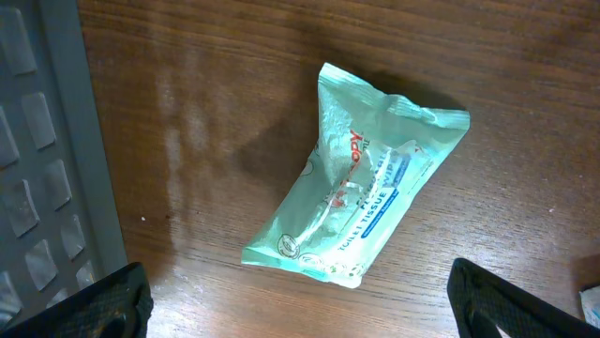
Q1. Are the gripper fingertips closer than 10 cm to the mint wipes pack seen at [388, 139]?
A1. yes

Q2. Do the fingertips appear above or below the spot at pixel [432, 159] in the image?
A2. below

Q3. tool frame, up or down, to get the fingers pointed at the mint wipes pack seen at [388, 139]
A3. up

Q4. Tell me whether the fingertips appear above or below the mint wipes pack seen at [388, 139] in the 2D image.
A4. below

